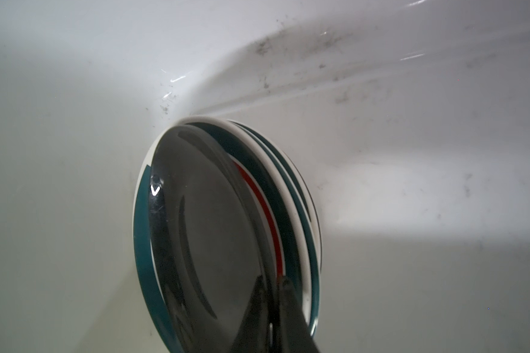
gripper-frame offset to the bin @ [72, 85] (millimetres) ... 153 left / 72 up / 109 forward
